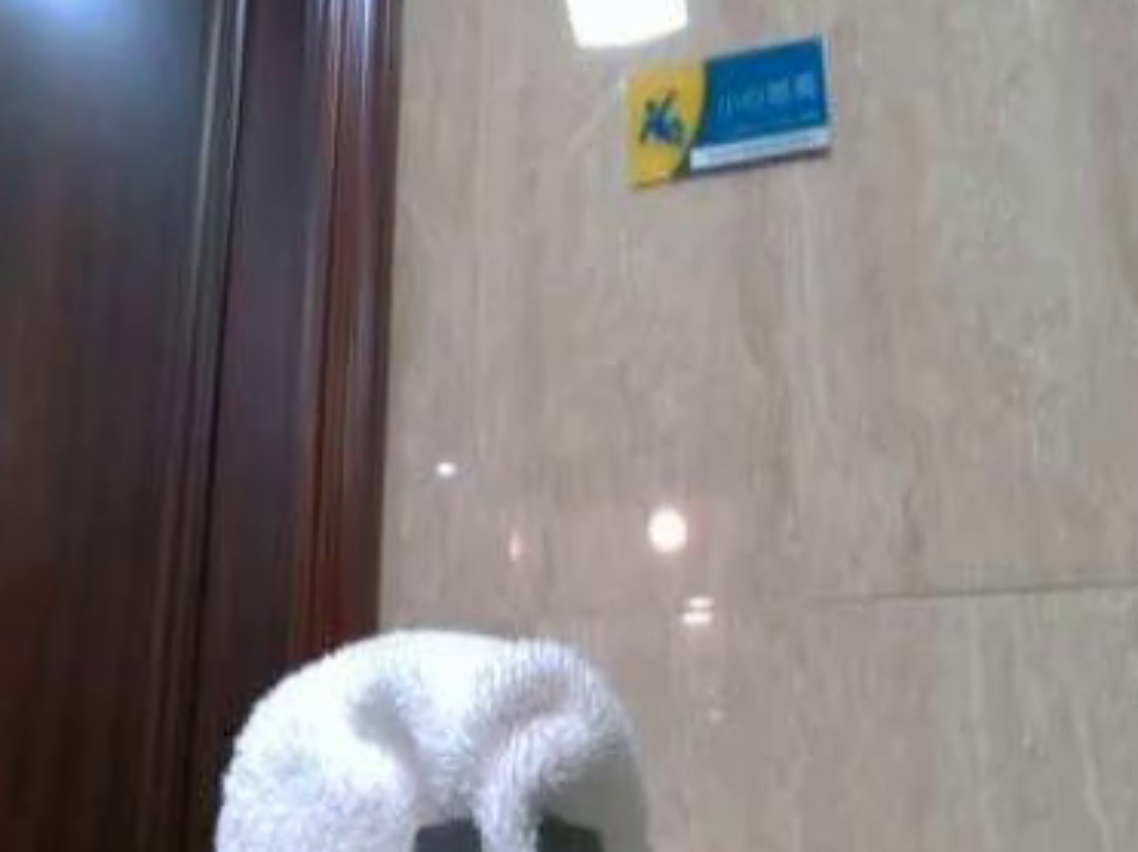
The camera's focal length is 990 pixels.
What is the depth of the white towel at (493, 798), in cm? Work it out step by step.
True size ≈ 9.7 cm
Edge pixels: (225, 793), (642, 801)
Apparent size = √((642 - 225)² + (801 - 793)²) = 417 px
Depth = focal length × true size / apparent size = 990 × 9.7 / 417 = 23.0 cm
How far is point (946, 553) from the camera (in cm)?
52.8
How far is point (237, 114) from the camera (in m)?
0.86
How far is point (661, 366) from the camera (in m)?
0.60
